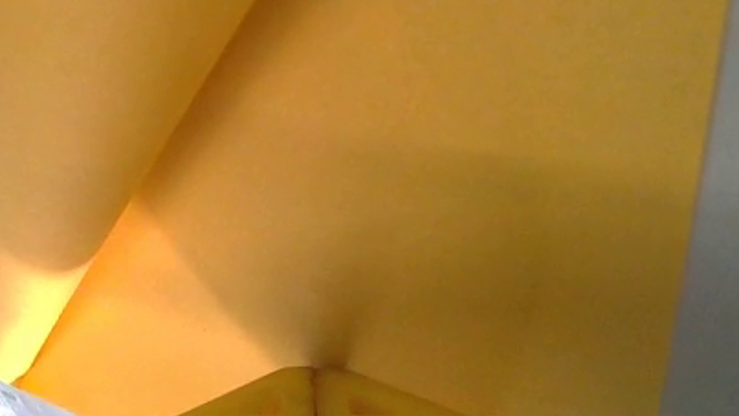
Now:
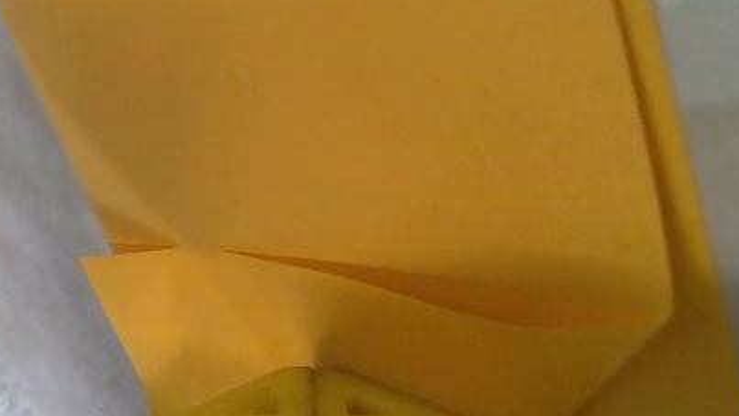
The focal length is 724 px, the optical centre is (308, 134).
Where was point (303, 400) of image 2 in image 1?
on the gripper
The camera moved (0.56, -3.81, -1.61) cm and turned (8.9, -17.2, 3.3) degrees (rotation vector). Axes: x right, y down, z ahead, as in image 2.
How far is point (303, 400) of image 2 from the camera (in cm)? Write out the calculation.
In image 1: it moves with the camera, so can't triangulate
Depth by eye ~ 8.0 cm
